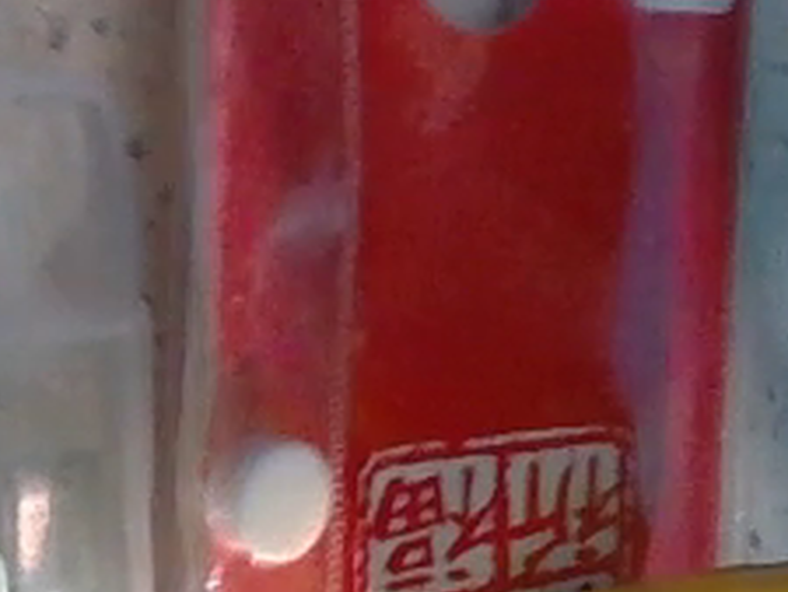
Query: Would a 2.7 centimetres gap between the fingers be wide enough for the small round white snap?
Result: yes
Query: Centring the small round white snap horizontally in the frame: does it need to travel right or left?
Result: right
